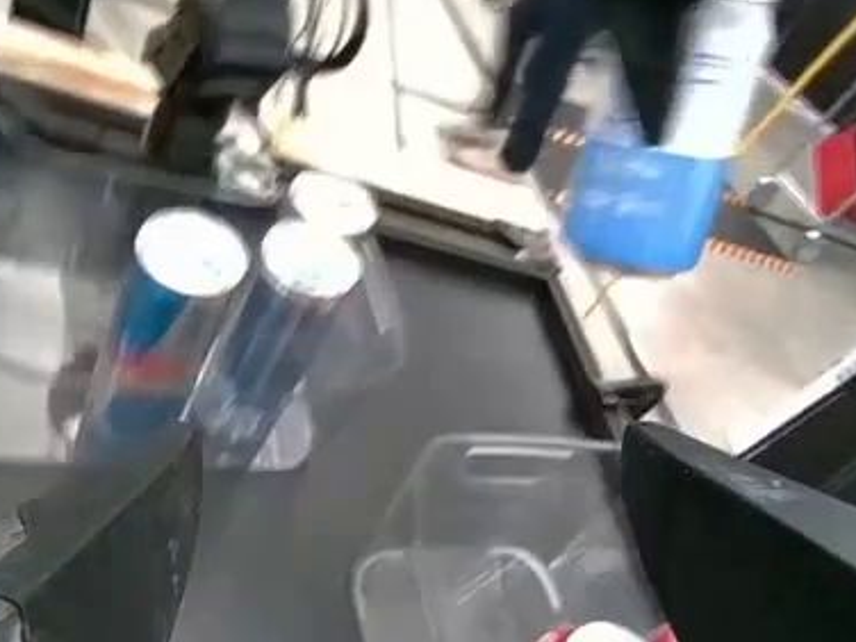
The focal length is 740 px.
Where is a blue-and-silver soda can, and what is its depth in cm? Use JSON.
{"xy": [190, 256], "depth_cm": 34.6}
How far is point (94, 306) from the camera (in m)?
0.488
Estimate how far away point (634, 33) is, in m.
0.303
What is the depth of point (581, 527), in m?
0.475
